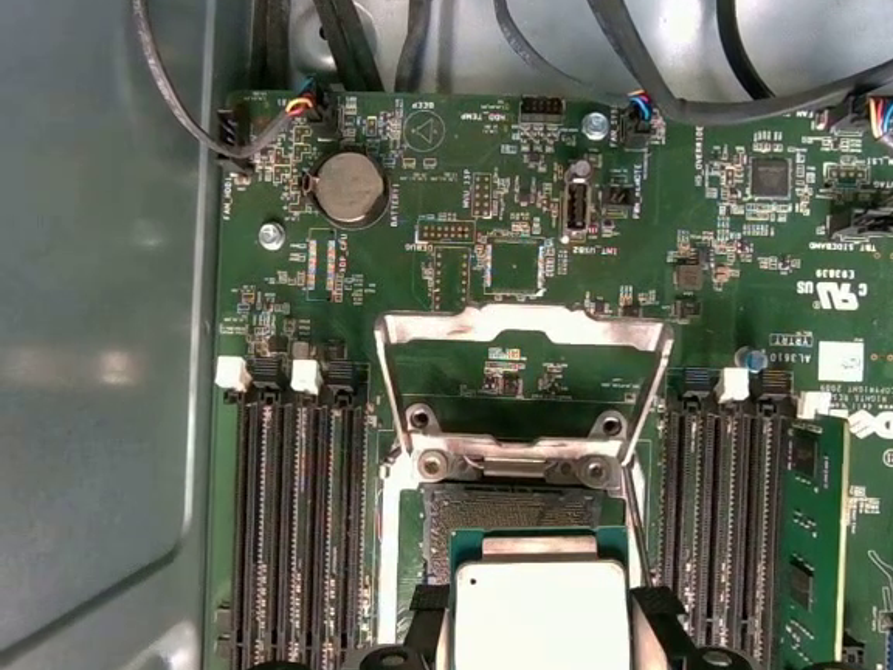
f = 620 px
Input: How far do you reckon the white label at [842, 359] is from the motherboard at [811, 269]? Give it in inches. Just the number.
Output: 1.1
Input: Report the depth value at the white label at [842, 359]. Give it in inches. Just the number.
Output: 7.0
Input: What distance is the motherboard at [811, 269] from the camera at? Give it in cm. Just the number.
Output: 17.8
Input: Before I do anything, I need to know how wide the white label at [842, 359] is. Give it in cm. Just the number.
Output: 1.3
